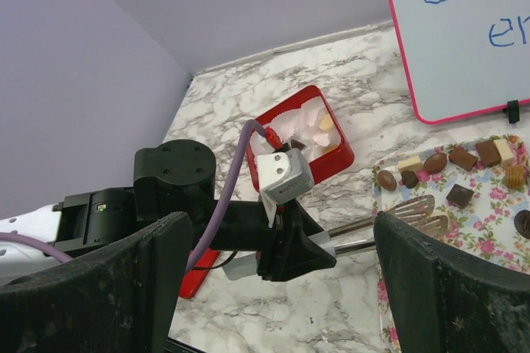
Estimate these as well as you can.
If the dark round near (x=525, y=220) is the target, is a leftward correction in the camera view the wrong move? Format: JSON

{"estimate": "yes"}

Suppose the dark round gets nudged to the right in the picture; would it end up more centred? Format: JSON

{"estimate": "no"}

